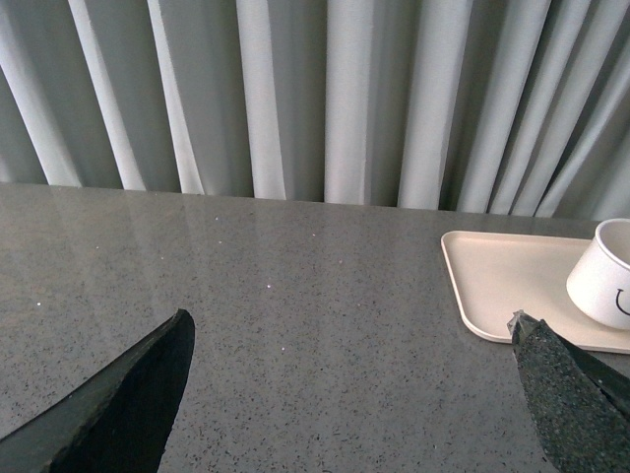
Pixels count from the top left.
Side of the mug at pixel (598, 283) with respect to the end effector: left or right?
right
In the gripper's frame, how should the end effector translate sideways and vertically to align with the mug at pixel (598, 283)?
279 mm to the right, 164 mm down
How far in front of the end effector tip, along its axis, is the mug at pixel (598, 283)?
243 mm
